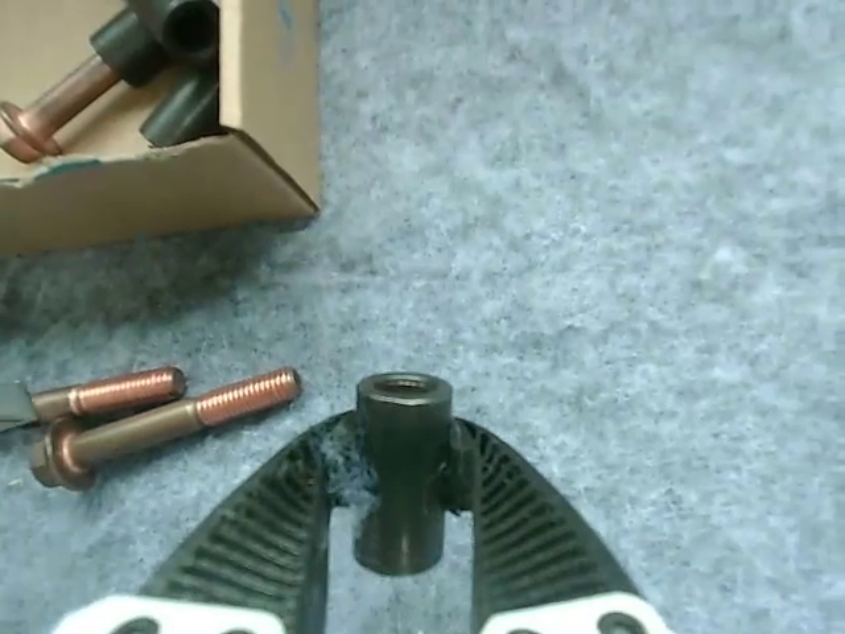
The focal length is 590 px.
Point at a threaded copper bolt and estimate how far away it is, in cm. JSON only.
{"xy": [156, 386], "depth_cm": 16.8}
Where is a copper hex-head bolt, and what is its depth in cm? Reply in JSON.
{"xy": [66, 458], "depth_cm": 16.2}
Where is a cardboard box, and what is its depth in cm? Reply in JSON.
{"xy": [112, 190], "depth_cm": 14.6}
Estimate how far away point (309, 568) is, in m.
0.09
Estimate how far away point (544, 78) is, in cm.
17.1
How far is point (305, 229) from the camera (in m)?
0.18
